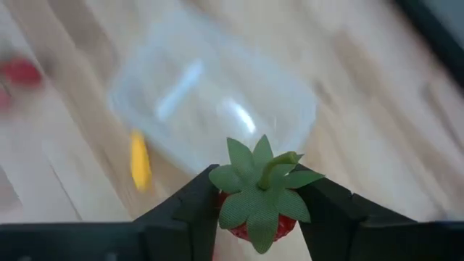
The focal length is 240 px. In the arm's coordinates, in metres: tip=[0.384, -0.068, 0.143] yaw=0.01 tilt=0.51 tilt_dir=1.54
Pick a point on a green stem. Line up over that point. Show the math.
Green stem: pixel (288, 158)
Going straight down, the gripper lands at: (255, 172)
Error right in the image ≈ 0.010 m
Error up in the image ≈ 0.005 m
Image right, in the arm's axes = (cos(yaw), sin(yaw)) = (cos(0.01), sin(0.01)) = (1.000, 0.010)
Image up, in the arm's axes = (-sin(yaw), cos(yaw)) = (-0.010, 1.000)
Move = error right × image right + error up × image up = 0.010 × (1.000, 0.010) + 0.005 × (-0.010, 1.000) = (0.010, 0.005) m
Goal = tip + move = (0.384, -0.068) + (0.010, 0.005) = (0.394, -0.063) m
Length of the move = √(0.010² + 0.005²) = 0.011 m
Already lined up (within 0.02 m)? 0.011 < 0.02, so yes
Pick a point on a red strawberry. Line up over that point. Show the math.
Red strawberry: pixel (18, 69)
Going straight down, the gripper lands at: (255, 172)
Error right in the image ≈ -0.234 m
Error up in the image ≈ 0.101 m
Image right, in the arm's axes = (cos(yaw), sin(yaw)) = (cos(0.01), sin(0.01)) = (1.000, 0.010)
Image up, in the arm's axes = (-sin(yaw), cos(yaw)) = (-0.010, 1.000)
Move = error right × image right + error up × image up = -0.234 × (1.000, 0.010) + 0.101 × (-0.010, 1.000) = (-0.235, 0.099) m
Goal = tip + move = (0.384, -0.068) + (-0.235, 0.099) = (0.149, 0.031) m
Length of the move = √((-0.235)² + 0.099²) = 0.255 m
Already lined up (within 0.02 m)? 0.255 ≥ 0.02, so no
